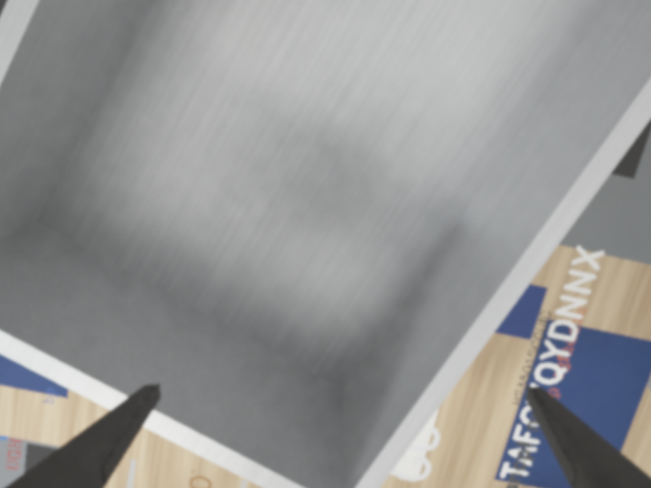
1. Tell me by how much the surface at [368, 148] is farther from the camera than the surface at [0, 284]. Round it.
Just about 4cm.
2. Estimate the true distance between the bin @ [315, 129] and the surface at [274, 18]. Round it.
5cm
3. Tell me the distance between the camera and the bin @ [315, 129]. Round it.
It's roughly 25cm from the lens.
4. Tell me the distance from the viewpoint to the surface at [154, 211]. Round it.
It's roughly 26cm from the lens.
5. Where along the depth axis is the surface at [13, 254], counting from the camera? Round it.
Estimated at 24cm.
